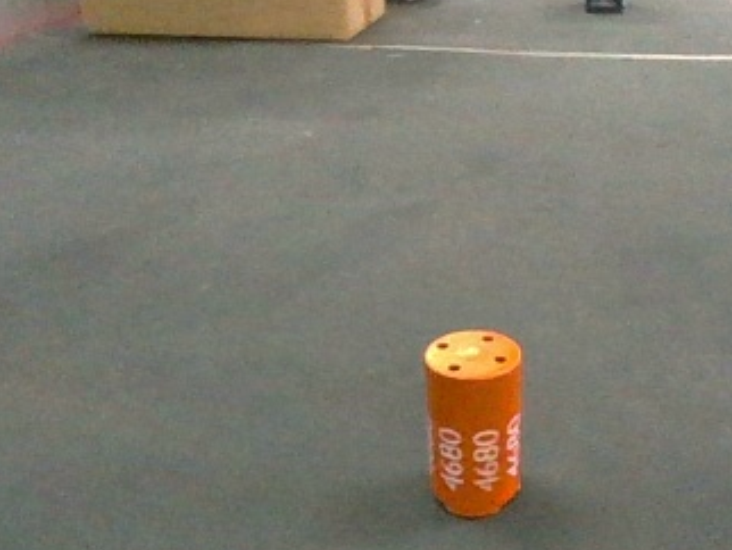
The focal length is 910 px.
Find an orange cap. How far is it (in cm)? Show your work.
Location: (471, 423)
Endpoints: (473, 330), (473, 519)
Apparent size = 519 - 330 = 189 px
True size: about 9.2 cm
Distance from the camera = focal length * true size / apparent size = 910 * 9.2 / 189 = 44.3 cm
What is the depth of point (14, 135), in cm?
102.3
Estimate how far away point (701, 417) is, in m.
0.528
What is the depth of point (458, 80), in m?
1.258
